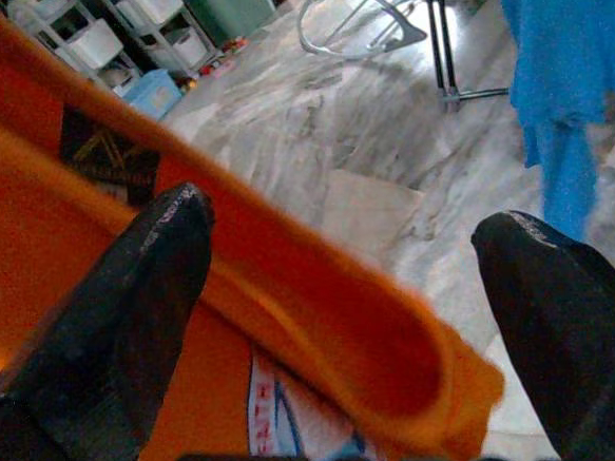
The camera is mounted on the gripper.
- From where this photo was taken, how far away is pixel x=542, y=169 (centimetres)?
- 65.0 cm.
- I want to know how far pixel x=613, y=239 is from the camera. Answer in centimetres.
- 78.4 cm.
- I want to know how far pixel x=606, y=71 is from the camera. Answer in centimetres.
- 56.5 cm.
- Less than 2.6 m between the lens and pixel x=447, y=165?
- Yes.
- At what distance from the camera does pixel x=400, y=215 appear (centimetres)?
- 103.8 cm.
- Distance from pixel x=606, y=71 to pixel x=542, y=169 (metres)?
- 0.153 m.
